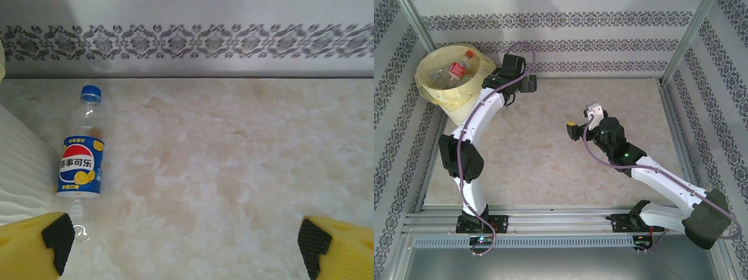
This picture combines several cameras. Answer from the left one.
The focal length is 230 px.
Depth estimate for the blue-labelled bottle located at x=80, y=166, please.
Around 30.3 cm
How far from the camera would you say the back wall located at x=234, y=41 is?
Around 36.9 cm
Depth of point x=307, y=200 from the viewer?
Around 34.9 cm
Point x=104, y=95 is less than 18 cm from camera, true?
No
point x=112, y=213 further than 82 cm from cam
No
